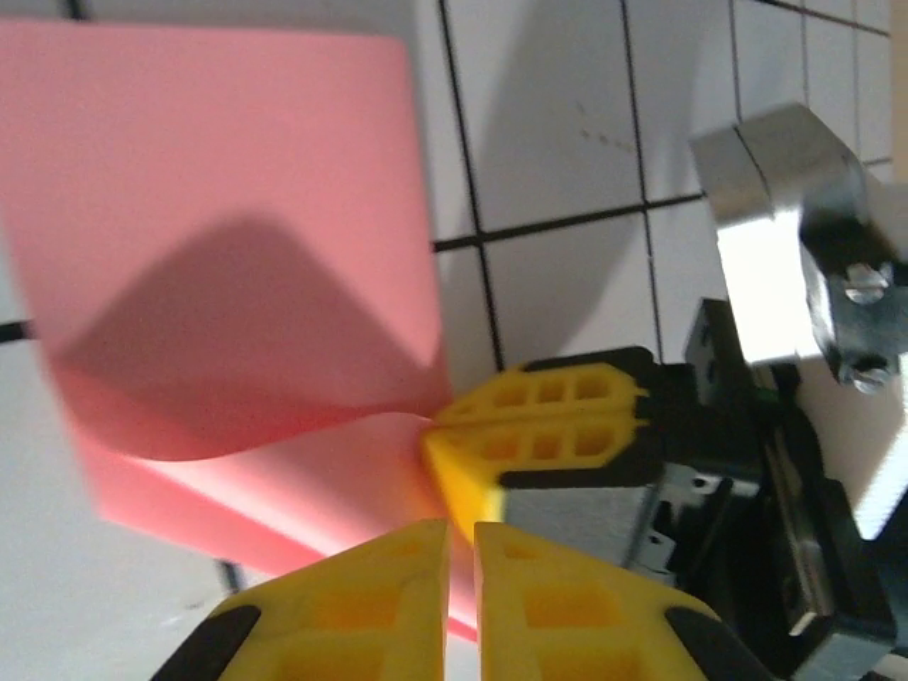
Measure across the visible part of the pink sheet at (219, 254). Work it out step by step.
True size ≈ 13.0 cm
Opposite edges: (193, 28), (255, 567)
Apparent size = √((255 − 193)² + (567 − 28)²) = 543 px
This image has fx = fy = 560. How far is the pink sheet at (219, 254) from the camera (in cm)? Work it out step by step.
Distance = focal length × true size / apparent size = 560 × 13.0 / 543 = 13.4 cm
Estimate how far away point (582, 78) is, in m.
0.215
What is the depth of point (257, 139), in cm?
13.7
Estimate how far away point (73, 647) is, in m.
0.118
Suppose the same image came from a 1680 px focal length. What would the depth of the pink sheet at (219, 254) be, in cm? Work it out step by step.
Distance = focal length × true size / apparent size = 1680 × 13.0 / 543 = 40.2 cm
